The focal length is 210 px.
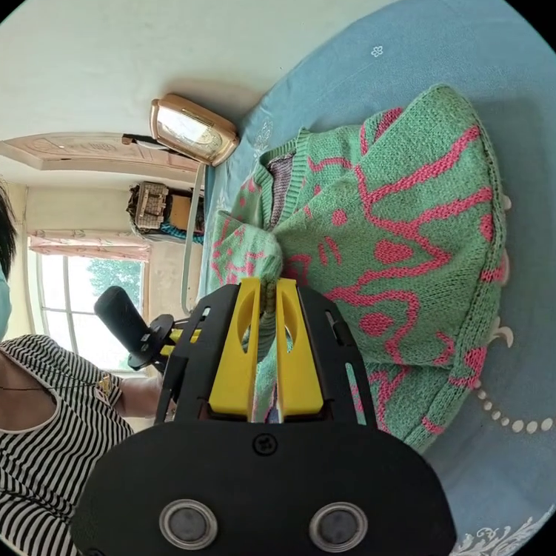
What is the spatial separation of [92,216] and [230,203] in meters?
2.652

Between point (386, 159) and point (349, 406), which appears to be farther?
point (386, 159)

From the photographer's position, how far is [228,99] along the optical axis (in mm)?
480

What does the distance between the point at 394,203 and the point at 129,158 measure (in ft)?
6.170

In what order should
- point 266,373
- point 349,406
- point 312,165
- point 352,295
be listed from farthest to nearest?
point 266,373 → point 312,165 → point 352,295 → point 349,406

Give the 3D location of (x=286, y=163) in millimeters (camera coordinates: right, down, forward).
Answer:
(16, -196, 327)

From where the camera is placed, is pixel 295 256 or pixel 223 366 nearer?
pixel 223 366

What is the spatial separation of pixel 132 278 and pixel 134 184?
4.659 feet

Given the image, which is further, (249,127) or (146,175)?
(146,175)

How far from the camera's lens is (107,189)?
6.465 ft

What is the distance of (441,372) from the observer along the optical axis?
0.372 ft

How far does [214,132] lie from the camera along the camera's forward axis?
596 millimetres

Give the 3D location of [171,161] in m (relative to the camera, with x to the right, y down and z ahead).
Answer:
(-0.827, -0.925, 1.357)

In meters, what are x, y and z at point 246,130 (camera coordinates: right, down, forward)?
(-0.091, -0.451, 0.539)

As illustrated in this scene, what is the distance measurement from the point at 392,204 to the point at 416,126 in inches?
2.61

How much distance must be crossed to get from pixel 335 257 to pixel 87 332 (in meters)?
3.975

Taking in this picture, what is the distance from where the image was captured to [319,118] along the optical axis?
0.264 metres

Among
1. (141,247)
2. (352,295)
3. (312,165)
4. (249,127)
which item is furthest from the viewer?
(141,247)

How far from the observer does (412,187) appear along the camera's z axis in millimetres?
135

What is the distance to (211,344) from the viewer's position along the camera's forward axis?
0.075 meters

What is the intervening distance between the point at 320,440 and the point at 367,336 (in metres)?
0.138

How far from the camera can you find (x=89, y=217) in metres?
1.936

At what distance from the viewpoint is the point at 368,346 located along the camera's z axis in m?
0.164
